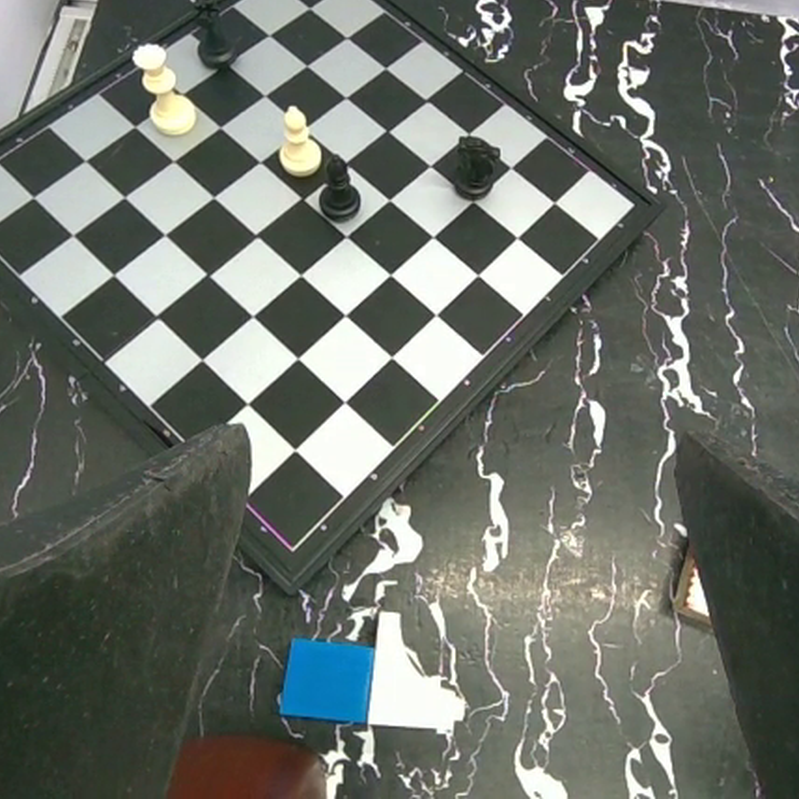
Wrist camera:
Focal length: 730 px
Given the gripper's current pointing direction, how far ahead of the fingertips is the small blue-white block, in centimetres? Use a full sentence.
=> The approach depth from the fingertips to the small blue-white block is about 1.7 cm.
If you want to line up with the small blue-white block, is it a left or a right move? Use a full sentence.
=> Aligning the TCP with the small blue-white block requires a shift to the left.
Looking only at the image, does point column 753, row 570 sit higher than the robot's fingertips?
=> No.
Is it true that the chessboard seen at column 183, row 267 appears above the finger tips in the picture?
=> Yes.
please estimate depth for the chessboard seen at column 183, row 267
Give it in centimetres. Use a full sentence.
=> The chessboard is at a depth of 40.7 cm.
